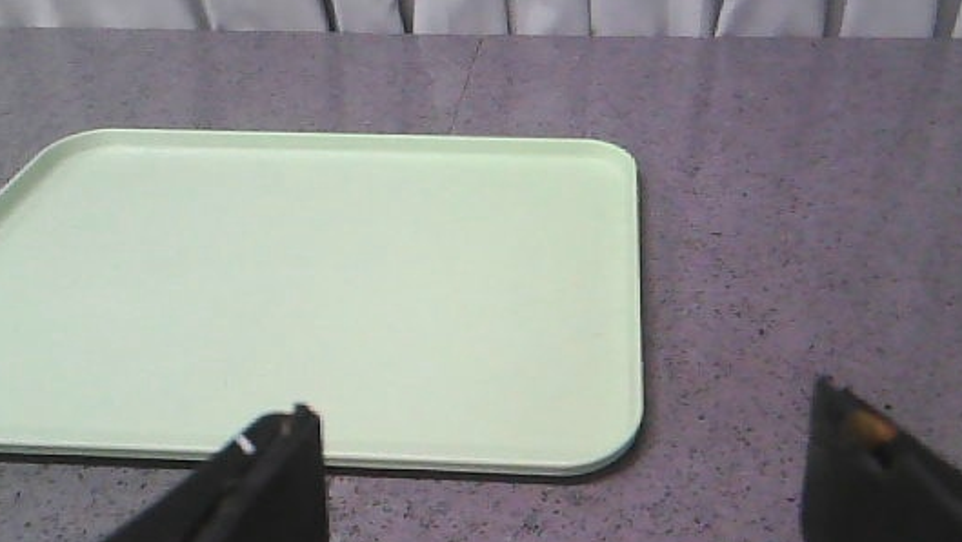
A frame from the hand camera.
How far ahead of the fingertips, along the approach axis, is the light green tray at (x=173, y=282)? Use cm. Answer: About 33.1cm.
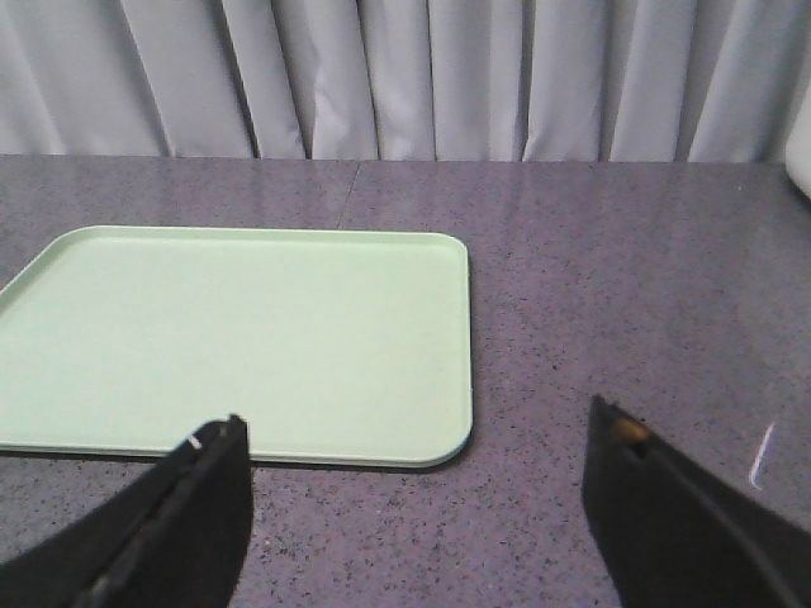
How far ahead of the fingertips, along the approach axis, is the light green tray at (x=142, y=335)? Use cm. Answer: About 32.9cm.
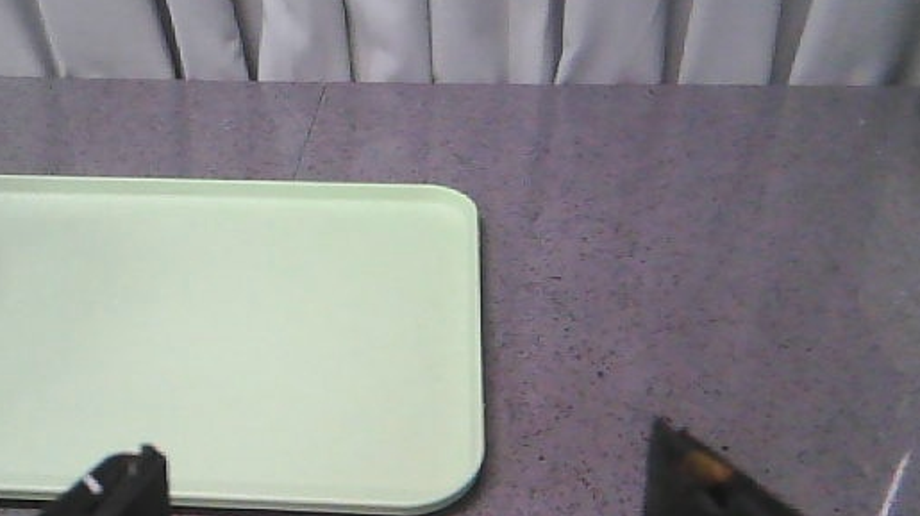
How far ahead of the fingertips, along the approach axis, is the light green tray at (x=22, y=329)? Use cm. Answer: About 32.7cm.
